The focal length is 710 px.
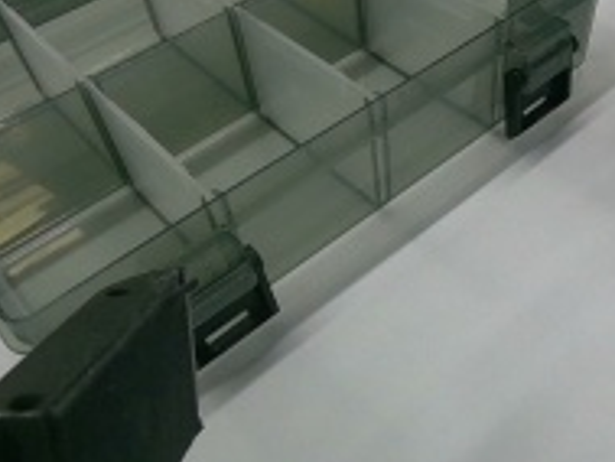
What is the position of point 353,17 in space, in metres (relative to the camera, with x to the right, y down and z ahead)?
(0.016, -0.073, 0.245)

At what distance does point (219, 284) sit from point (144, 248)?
0.066 ft

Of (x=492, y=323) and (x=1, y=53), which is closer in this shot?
(x=492, y=323)

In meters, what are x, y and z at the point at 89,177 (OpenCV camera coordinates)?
(-0.063, -0.016, 0.218)

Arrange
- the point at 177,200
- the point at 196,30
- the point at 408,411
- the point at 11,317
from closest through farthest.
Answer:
1. the point at 11,317
2. the point at 408,411
3. the point at 177,200
4. the point at 196,30

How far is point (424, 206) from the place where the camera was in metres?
0.209

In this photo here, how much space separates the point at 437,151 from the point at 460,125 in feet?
0.034

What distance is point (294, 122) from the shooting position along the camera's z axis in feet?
0.733

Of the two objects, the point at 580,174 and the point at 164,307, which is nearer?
the point at 164,307

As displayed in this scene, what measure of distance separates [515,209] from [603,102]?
5.8cm

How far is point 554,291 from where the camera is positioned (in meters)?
0.183

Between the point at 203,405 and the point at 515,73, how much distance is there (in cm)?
12.4

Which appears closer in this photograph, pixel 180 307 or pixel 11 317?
pixel 180 307

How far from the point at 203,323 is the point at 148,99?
0.255 ft

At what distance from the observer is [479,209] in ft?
0.673

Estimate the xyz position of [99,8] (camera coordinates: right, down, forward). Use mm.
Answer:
(-71, -77, 259)

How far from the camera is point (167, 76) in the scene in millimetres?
213

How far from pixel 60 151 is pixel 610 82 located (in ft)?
0.579

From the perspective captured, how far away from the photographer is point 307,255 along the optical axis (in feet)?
0.644

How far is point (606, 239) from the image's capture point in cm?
19.2

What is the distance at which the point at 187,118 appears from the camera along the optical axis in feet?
0.744

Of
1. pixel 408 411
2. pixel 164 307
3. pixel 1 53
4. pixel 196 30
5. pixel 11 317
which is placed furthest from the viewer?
pixel 1 53

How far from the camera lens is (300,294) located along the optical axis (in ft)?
0.638
